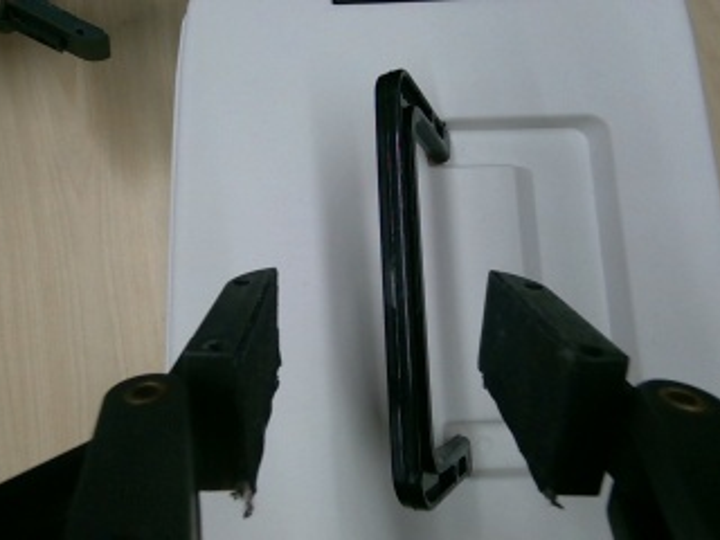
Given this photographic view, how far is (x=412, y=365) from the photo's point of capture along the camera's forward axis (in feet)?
0.310

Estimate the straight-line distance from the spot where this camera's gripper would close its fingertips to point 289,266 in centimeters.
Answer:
4.5

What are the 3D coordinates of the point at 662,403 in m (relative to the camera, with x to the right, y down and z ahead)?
(0.039, 0.017, 0.066)

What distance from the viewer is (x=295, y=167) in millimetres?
156

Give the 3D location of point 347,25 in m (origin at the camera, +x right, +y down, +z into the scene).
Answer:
(-0.004, -0.083, 0.166)

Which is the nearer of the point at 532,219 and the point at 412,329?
the point at 412,329

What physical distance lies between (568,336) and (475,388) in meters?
0.076

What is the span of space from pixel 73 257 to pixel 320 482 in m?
0.240

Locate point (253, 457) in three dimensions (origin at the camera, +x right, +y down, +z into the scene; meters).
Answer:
(-0.017, 0.030, 0.078)

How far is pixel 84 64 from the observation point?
0.317 m

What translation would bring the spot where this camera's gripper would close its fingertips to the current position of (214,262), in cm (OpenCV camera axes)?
(-4.8, -0.9, 3.8)

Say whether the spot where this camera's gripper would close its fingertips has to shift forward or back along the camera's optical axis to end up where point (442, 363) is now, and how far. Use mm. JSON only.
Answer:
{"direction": "forward", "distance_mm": 33}

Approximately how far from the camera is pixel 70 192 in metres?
0.303

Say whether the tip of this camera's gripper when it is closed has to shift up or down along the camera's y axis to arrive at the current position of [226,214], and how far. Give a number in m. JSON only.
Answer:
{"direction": "up", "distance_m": 0.024}

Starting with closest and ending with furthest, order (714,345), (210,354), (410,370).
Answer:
(210,354), (410,370), (714,345)

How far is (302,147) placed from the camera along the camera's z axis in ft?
0.517

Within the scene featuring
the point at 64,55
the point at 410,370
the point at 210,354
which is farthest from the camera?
the point at 64,55

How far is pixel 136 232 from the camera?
0.985ft

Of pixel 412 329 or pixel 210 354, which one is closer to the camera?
pixel 210 354

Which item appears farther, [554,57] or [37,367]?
[37,367]

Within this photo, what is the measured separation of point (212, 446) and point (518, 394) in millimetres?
51

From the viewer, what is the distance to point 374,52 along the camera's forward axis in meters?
0.165

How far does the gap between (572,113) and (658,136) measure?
2.8cm

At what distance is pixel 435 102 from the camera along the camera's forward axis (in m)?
0.162

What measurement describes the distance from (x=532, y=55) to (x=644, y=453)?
0.465 ft

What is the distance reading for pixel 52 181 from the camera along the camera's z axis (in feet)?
0.996

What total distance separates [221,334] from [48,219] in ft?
0.949
